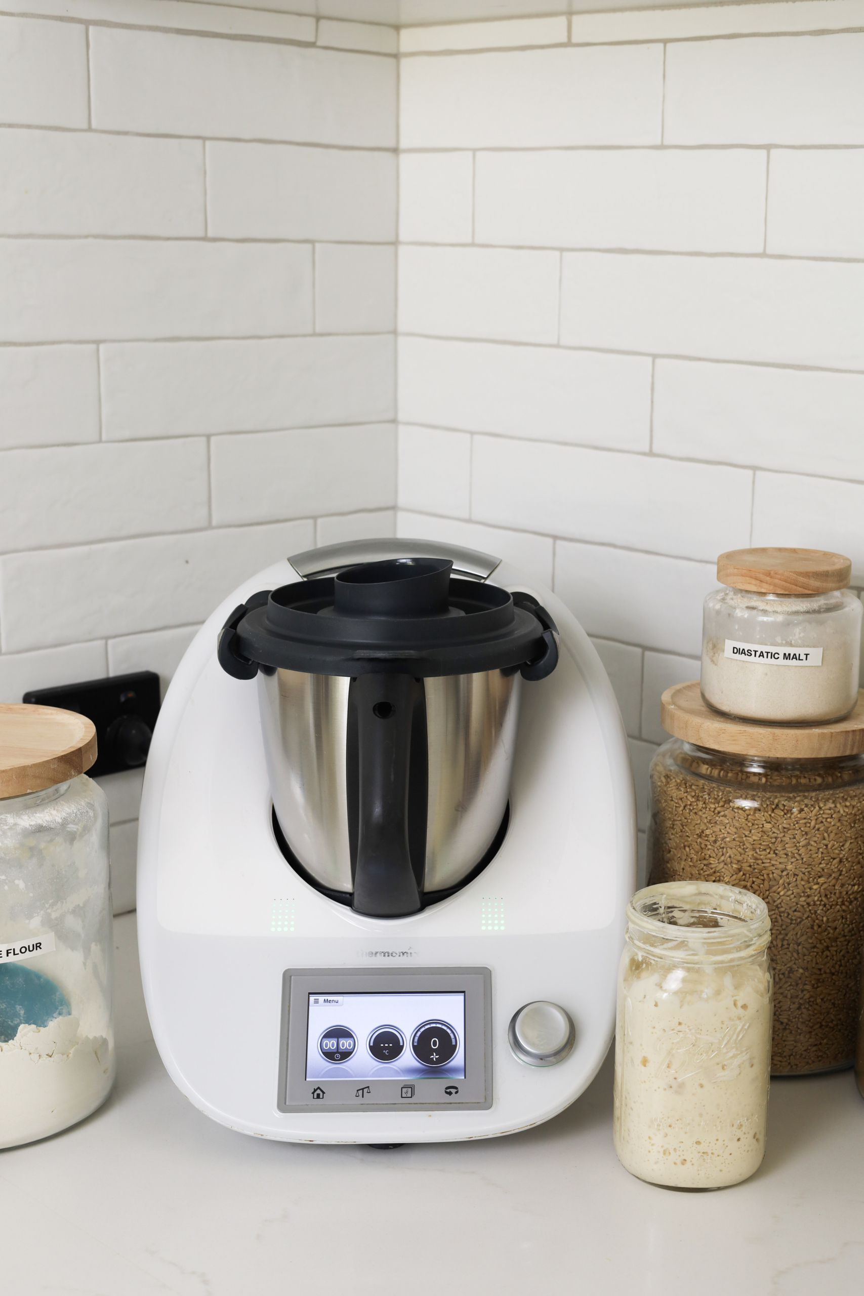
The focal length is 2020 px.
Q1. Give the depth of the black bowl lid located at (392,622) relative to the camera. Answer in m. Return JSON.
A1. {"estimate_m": 1.2}

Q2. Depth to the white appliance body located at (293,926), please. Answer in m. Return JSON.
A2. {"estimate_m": 1.3}

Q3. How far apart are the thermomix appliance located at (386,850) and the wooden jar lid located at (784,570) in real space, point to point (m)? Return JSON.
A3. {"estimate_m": 0.3}

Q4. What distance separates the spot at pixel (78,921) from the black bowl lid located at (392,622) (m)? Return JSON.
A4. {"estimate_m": 0.3}

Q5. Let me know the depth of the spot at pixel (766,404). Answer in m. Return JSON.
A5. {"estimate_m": 1.5}

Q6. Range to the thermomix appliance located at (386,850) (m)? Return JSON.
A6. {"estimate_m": 1.2}

